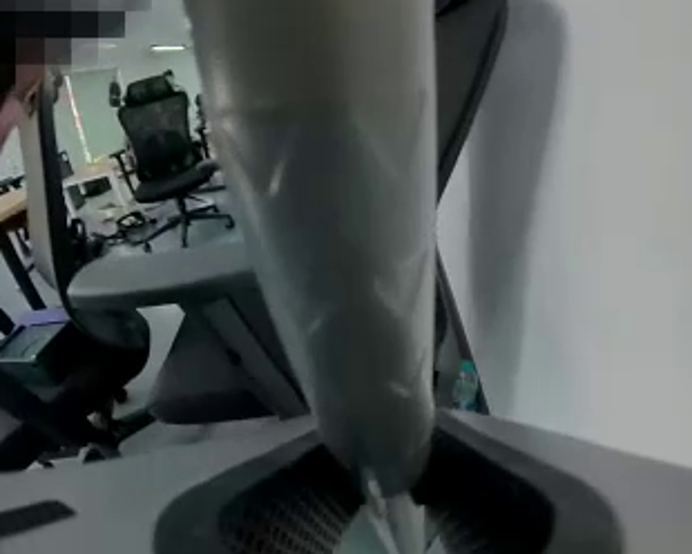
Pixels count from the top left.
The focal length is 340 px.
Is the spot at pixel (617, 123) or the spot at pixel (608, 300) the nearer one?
The spot at pixel (617, 123)
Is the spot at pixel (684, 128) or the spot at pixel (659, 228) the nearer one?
The spot at pixel (684, 128)
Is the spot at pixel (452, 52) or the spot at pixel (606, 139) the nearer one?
The spot at pixel (606, 139)
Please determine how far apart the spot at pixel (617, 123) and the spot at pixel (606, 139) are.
0.8 in
